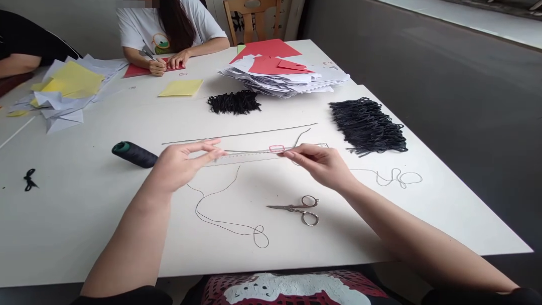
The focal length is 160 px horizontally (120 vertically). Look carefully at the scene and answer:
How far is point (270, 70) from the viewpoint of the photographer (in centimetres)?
54.8

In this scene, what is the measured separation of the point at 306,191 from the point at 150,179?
29.7cm

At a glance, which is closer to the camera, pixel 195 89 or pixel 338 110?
pixel 338 110

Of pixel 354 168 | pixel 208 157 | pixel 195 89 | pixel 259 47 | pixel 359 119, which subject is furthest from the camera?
pixel 259 47

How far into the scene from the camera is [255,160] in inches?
15.71

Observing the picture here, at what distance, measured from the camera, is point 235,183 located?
36.9 cm

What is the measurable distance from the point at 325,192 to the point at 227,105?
0.429 metres

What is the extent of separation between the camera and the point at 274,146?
43.0cm

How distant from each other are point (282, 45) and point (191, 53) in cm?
49.0

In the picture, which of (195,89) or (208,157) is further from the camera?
(195,89)

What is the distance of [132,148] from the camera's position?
305mm

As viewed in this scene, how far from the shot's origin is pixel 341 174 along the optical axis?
0.257 metres

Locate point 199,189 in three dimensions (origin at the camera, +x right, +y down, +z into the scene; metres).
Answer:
(-0.166, 0.113, 0.355)

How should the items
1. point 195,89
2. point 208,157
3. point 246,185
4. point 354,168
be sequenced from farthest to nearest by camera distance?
point 195,89
point 354,168
point 246,185
point 208,157

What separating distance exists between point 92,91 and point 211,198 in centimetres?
84.8

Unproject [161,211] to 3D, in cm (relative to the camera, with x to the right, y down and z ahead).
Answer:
(-14.3, 10.2, 19.4)

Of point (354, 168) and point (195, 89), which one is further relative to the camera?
point (195, 89)

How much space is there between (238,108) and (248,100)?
0.048 meters

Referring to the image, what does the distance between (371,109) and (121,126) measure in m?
0.793

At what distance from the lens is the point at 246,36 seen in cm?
118.9

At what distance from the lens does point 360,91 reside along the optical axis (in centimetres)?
57.8

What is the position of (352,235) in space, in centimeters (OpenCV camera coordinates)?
(14.1, 19.6, 32.2)

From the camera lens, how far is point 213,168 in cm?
38.2
